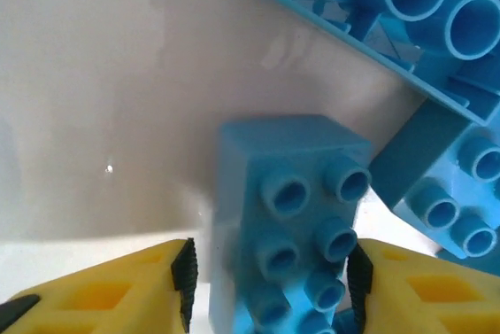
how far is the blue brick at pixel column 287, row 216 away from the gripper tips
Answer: About 3.0 cm from the blue brick at pixel column 287, row 216.
